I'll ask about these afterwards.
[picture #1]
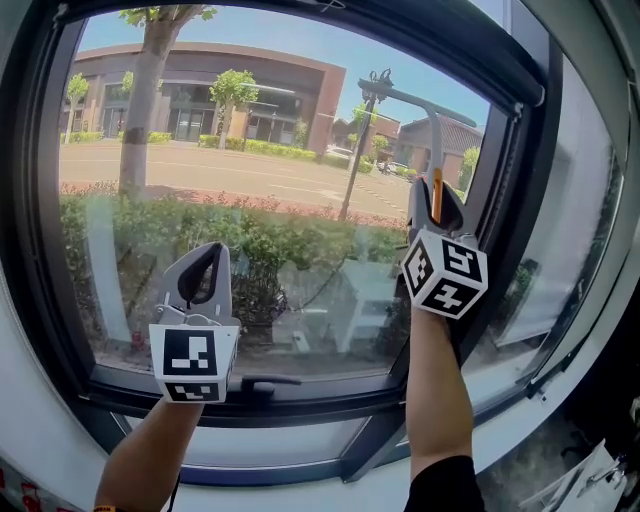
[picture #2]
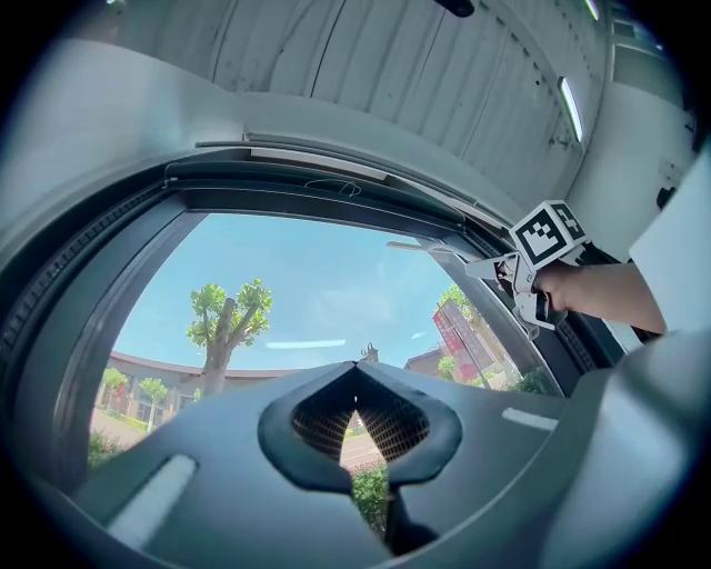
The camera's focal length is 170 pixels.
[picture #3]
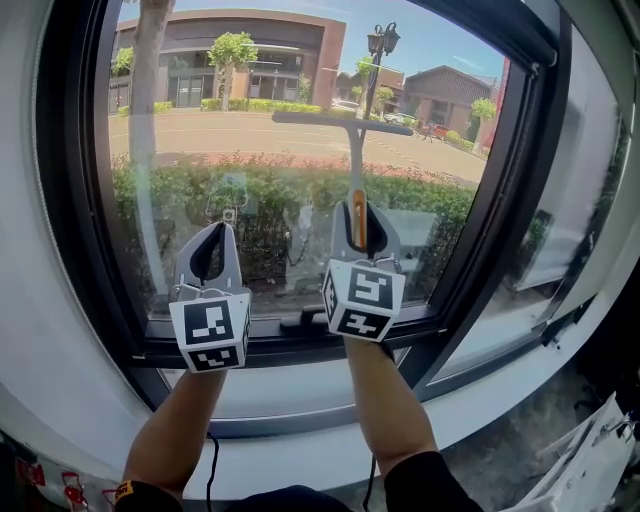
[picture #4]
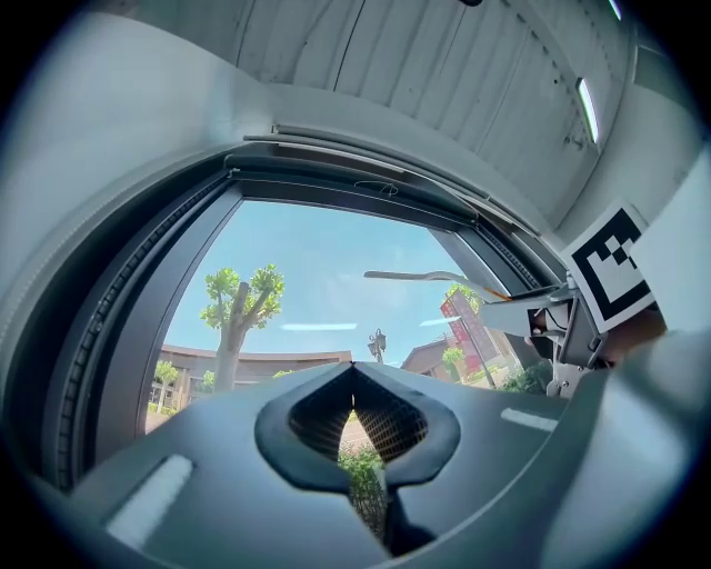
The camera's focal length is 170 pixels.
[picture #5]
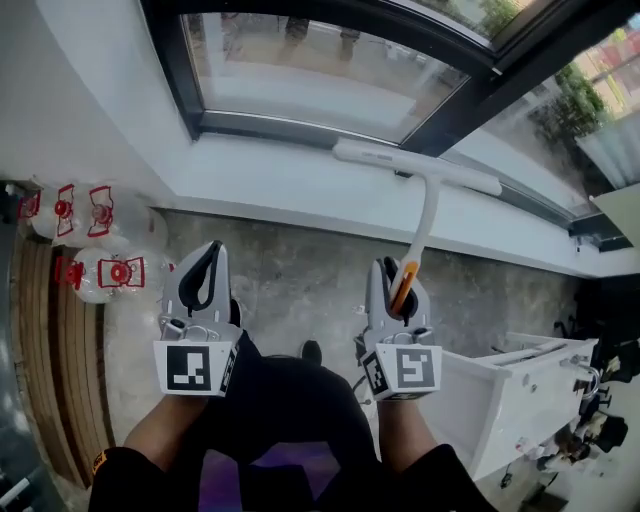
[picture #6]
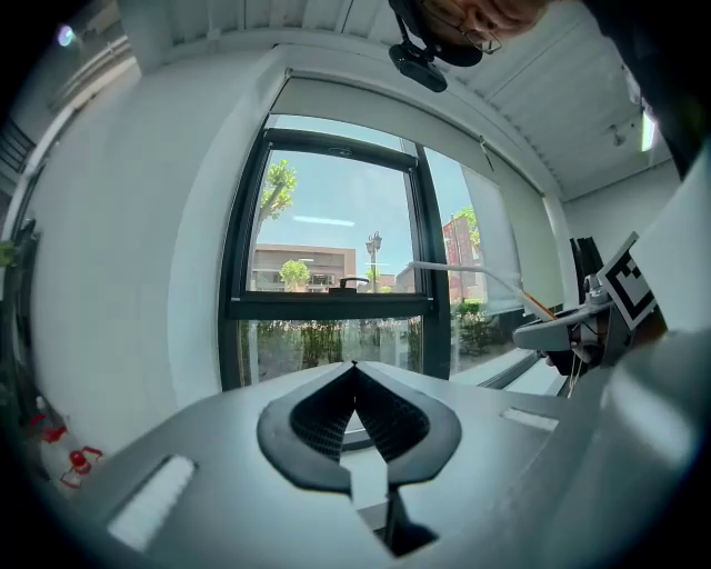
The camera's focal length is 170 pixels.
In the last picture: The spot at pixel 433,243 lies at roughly 77 centimeters from the camera.
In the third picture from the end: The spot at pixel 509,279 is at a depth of 42 centimeters.
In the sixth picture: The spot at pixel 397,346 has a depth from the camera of 76 centimeters.
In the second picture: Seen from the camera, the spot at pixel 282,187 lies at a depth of 29 centimeters.
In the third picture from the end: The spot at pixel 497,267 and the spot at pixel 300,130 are 119 centimeters apart.
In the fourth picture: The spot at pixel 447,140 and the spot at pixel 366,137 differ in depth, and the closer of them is the spot at pixel 366,137.
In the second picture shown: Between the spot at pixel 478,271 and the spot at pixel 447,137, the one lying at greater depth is the spot at pixel 447,137.
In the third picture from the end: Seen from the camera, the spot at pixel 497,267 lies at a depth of 46 centimeters.
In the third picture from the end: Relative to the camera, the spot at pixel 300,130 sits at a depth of 77 centimeters.
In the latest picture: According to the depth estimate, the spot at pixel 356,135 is 78 centimeters from the camera.
